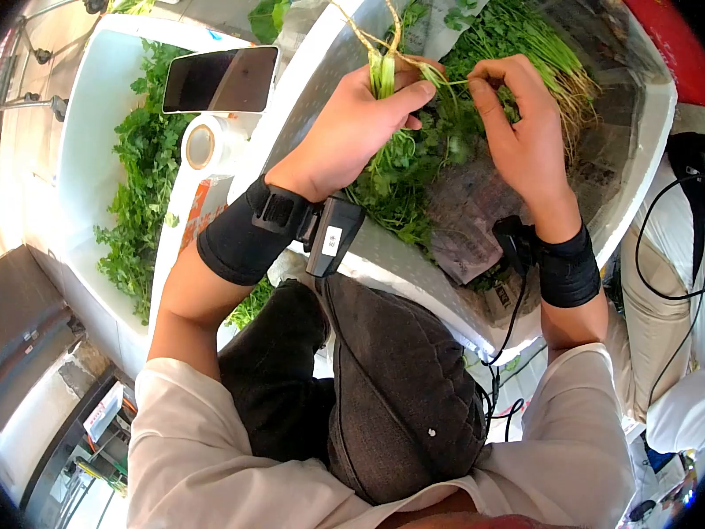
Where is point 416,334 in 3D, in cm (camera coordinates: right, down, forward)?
(5.6, 6.2, 22.8)

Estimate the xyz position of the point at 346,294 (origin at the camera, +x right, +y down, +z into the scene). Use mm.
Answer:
(-6, 33, 296)

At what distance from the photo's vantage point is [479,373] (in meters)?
0.788

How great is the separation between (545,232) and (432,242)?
0.732 feet

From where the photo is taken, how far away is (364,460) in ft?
0.520

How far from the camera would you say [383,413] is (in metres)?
0.170

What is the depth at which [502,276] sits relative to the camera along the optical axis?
16.61 inches

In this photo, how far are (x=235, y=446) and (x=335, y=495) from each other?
10.0 cm

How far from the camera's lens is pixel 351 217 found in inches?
8.53

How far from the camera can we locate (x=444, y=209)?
0.394 m

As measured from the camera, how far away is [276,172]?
0.205m

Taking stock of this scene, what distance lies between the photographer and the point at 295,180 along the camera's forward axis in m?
0.199

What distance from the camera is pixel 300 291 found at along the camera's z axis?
21.08 inches

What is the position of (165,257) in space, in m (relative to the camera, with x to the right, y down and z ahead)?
(-0.266, -0.010, 0.320)

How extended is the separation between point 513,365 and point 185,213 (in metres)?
0.929

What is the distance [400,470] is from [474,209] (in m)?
0.348
